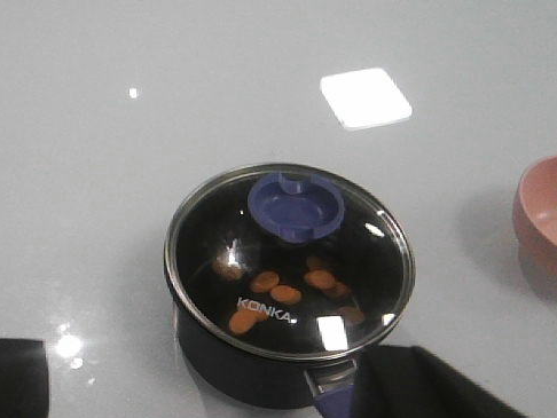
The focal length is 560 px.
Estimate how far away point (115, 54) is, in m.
0.692
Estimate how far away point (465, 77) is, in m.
0.669
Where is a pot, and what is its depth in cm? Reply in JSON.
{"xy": [331, 280], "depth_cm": 38.3}
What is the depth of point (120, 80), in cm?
66.1
